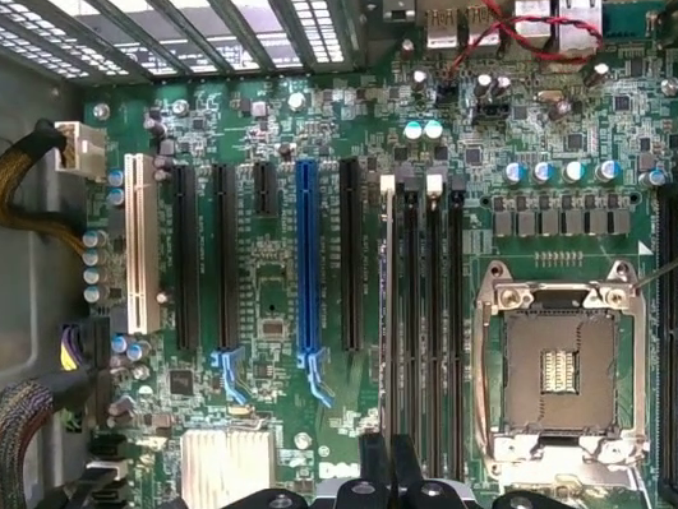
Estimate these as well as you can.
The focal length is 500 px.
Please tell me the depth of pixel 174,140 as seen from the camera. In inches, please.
9.9 in

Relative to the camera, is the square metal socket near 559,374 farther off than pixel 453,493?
yes

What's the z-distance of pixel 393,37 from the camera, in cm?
23.7 cm

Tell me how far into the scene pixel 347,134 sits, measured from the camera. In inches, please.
9.6 in

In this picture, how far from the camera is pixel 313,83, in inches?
9.6 in

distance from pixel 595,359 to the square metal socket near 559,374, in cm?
1.8 cm

